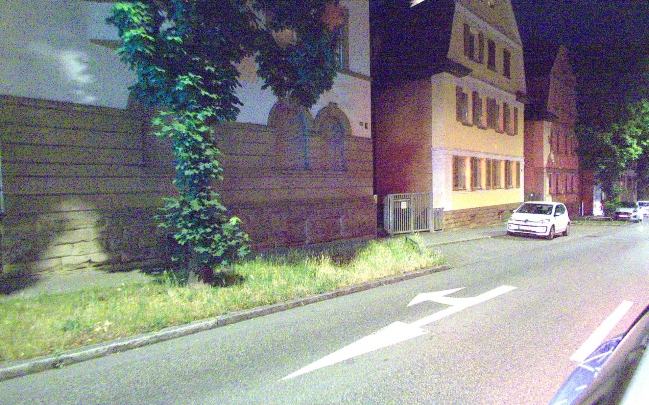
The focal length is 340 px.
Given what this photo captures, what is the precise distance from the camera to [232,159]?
8114 mm

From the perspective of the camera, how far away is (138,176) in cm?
685

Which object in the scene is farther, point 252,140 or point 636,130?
point 636,130

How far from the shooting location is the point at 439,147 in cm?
1476

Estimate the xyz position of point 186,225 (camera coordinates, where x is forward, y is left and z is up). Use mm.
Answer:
(4819, 1921, -375)

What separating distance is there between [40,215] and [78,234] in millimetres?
645

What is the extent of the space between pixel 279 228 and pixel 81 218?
4349 millimetres

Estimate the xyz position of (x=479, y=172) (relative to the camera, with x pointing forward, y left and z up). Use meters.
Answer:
(16.40, -7.79, 1.24)

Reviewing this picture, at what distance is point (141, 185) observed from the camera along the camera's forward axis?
6.87 metres

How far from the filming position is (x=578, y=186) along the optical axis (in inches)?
1122

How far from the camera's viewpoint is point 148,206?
22.9 ft

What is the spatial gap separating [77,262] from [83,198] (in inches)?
44.7

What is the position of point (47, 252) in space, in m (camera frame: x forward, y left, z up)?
(5.86, 4.76, -0.92)

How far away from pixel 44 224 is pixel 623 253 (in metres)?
14.1

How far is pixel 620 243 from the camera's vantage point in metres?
11.9

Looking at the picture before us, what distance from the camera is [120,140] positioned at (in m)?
6.62

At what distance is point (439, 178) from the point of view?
14.9 m

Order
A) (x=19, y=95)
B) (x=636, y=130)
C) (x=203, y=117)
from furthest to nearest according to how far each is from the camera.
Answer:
(x=636, y=130)
(x=19, y=95)
(x=203, y=117)

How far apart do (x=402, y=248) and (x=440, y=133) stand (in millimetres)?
8217

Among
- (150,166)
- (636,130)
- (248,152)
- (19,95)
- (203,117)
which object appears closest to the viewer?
(203,117)

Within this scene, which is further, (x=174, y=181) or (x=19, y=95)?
(x=19, y=95)

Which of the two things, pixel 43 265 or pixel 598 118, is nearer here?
pixel 43 265

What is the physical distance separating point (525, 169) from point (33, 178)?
2296 centimetres
